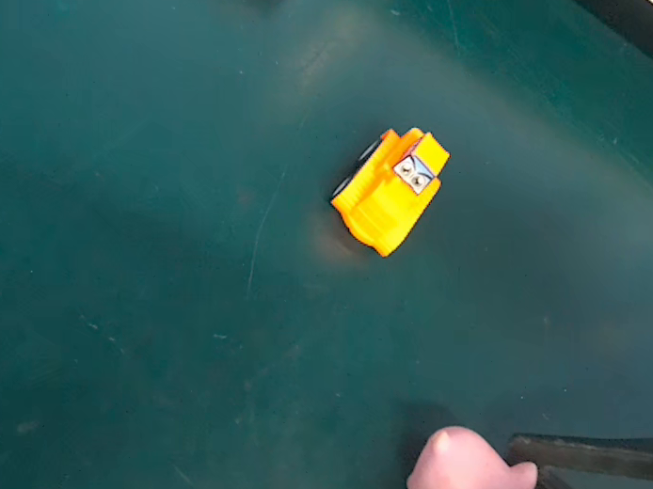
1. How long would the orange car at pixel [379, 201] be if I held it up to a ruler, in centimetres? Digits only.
4.4
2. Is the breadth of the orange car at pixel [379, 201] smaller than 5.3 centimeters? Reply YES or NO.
YES
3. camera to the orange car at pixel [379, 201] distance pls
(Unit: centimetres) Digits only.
22.6
